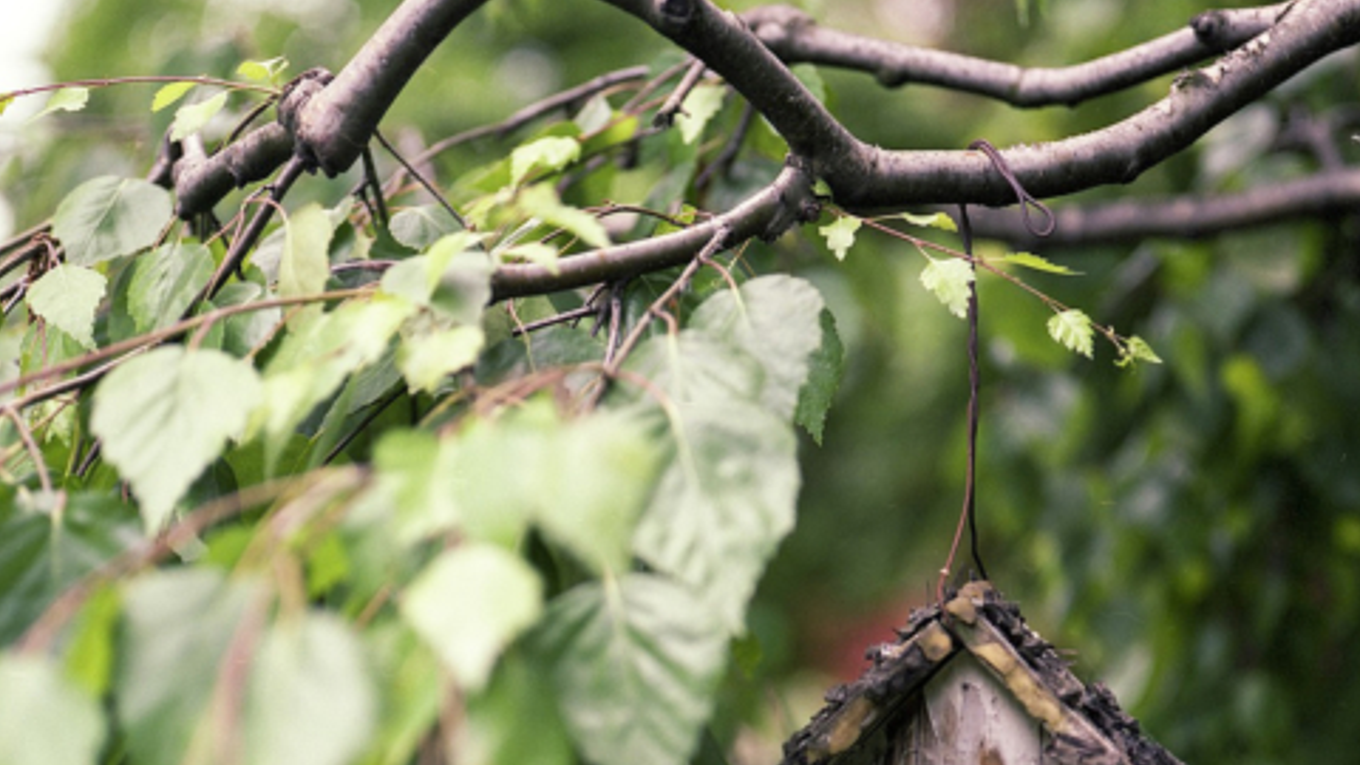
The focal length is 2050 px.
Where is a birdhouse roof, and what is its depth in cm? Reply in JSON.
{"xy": [1021, 672], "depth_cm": 82.6}
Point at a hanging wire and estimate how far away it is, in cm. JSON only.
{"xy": [976, 361], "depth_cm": 73.4}
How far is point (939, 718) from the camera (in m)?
0.845
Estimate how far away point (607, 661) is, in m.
0.549
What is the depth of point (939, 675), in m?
0.847
